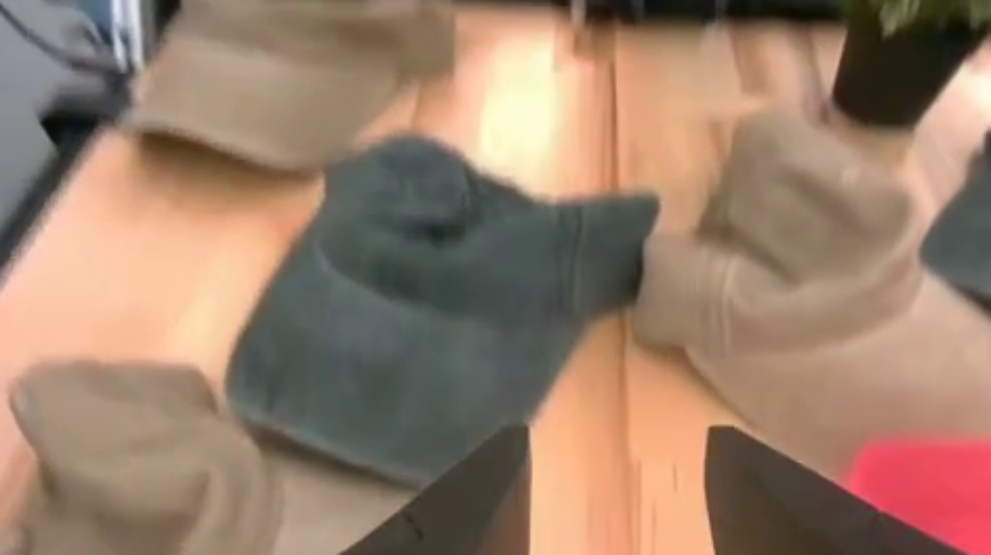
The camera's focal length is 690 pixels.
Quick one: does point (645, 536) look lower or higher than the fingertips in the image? lower
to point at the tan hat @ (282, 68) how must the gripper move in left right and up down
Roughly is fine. 19 cm left; 6 cm up
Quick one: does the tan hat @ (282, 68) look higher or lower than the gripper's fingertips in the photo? higher
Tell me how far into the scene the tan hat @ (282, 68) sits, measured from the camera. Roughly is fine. 43 cm
